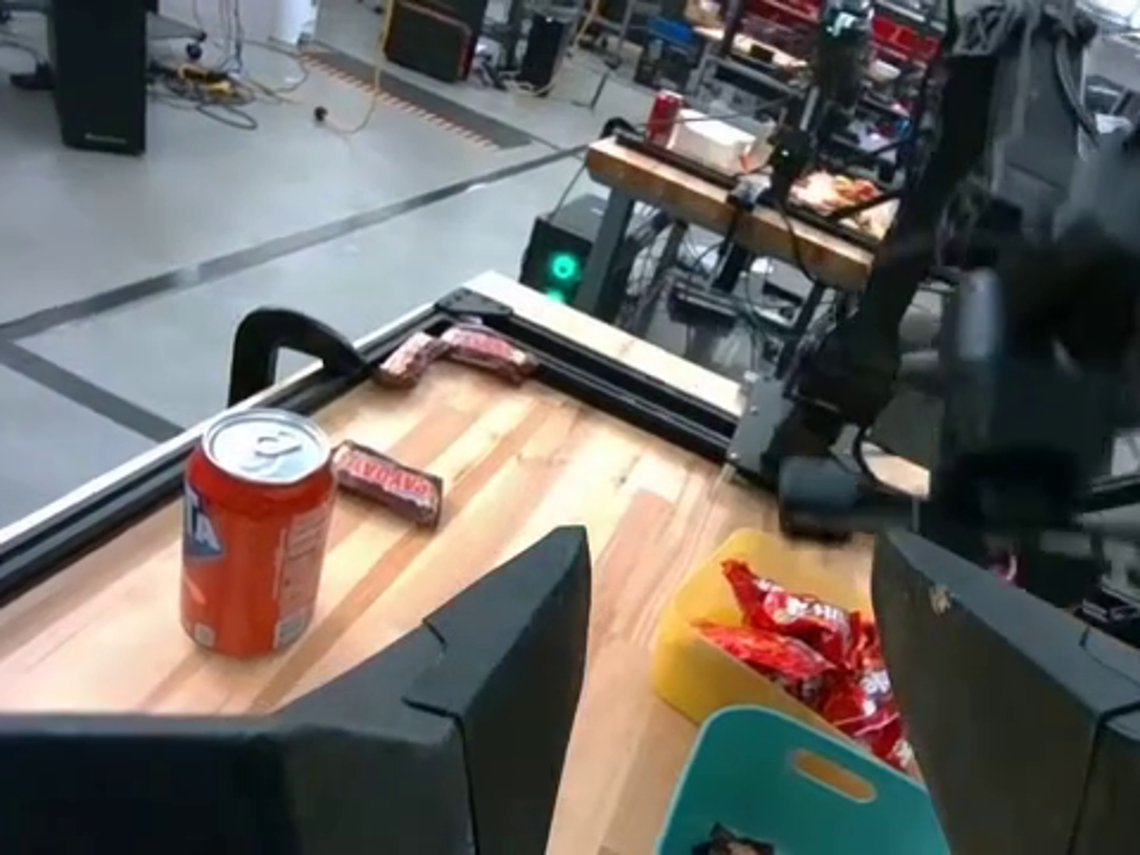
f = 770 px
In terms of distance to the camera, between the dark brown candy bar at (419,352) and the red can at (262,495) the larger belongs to the dark brown candy bar.
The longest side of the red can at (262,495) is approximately 128 mm.
